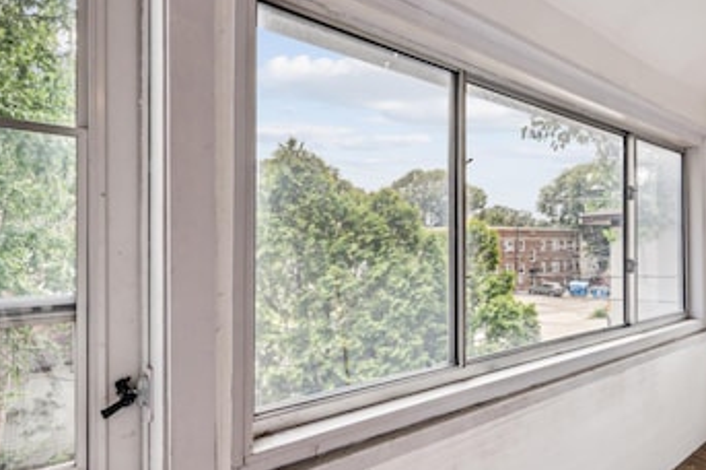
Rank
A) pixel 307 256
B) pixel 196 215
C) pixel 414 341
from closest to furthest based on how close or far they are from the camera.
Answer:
1. pixel 196 215
2. pixel 307 256
3. pixel 414 341

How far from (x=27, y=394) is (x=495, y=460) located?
1.38 m

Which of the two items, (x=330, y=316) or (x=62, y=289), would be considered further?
(x=330, y=316)

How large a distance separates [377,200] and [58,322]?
0.90 m

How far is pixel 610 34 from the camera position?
207cm

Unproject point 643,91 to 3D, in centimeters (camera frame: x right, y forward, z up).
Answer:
(145, 235, 72)

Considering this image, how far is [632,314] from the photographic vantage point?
2.63 meters

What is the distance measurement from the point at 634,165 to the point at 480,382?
1.81 m

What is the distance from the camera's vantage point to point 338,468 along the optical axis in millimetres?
1207

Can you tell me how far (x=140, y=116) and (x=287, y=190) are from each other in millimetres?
409

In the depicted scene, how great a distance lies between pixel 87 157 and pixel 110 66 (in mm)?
197

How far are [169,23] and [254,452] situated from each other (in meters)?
0.93

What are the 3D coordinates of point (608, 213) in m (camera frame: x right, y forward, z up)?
(1.38, 2.55, 0.12)

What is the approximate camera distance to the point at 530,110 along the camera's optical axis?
2.03 meters

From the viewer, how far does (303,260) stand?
133 centimetres

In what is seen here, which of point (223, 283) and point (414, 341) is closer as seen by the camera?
point (223, 283)

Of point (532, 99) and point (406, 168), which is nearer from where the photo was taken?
point (406, 168)

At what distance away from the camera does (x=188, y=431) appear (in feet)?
3.12

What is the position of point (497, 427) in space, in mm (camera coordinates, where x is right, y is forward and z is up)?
(496, 1624, -657)

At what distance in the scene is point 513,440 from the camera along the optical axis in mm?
1684

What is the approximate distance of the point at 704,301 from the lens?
10.1 feet

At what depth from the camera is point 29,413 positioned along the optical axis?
0.95 metres

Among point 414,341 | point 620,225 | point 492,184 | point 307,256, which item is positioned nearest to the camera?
point 307,256
